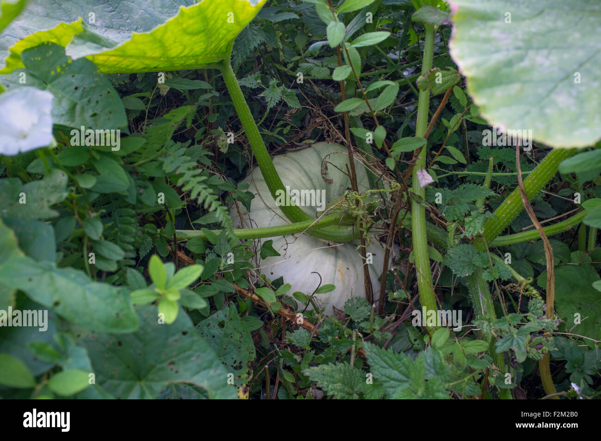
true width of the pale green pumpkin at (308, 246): 30.7 centimeters.
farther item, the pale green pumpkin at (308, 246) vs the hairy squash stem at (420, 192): The pale green pumpkin.
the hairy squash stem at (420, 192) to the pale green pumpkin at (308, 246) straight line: 25.0 centimeters.
